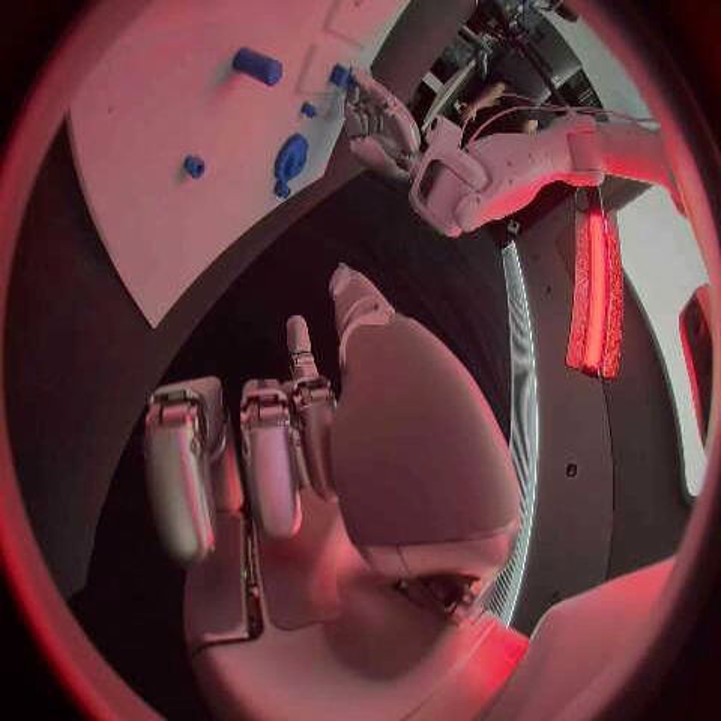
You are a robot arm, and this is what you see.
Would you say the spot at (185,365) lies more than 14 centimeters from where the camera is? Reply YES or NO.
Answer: YES
